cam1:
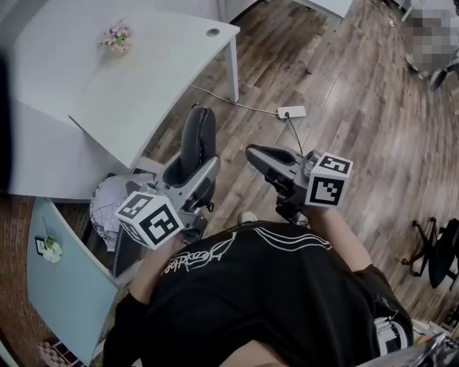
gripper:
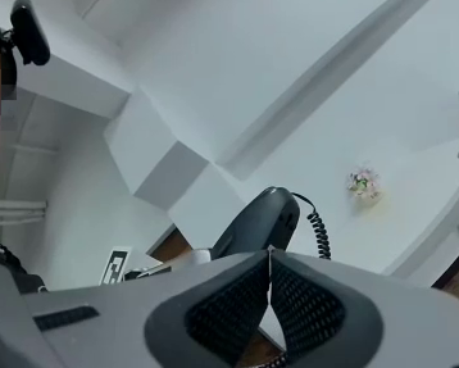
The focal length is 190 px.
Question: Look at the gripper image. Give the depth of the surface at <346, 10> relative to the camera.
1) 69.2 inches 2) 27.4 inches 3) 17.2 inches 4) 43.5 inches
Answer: 2

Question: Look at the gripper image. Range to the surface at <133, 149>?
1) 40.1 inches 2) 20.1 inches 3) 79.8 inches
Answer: 1

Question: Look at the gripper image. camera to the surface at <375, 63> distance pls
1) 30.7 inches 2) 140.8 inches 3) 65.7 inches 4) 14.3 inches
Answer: 1

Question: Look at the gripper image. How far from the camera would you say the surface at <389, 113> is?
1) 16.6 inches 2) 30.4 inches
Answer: 2

